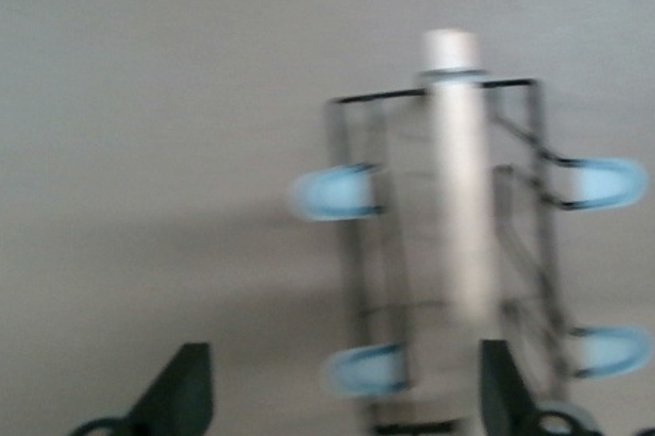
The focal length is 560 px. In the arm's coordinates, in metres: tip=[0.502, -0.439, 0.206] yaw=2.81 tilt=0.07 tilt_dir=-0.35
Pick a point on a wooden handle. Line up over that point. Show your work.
Wooden handle: pixel (454, 187)
Going straight down, the gripper lands at: (388, 214)
Error right in the picture ≈ 0.036 m
Error up in the picture ≈ 0.038 m
Picture right, in the arm's axes = (cos(yaw), sin(yaw)) = (cos(2.81), sin(2.81)) = (-0.946, 0.326)
Picture up, in the arm's axes = (-sin(yaw), cos(yaw)) = (-0.326, -0.946)
Move = error right × picture right + error up × picture up = 0.036 × (-0.946, 0.326) + 0.038 × (-0.326, -0.946) = (-0.046, -0.024) m
Target = tip + move = (0.502, -0.439) + (-0.046, -0.024) = (0.456, -0.463) m
Length of the move = √((-0.046)² + (-0.024)²) = 0.052 m
Lined up already (within 0.02 m)? 0.052 ≥ 0.02, so no
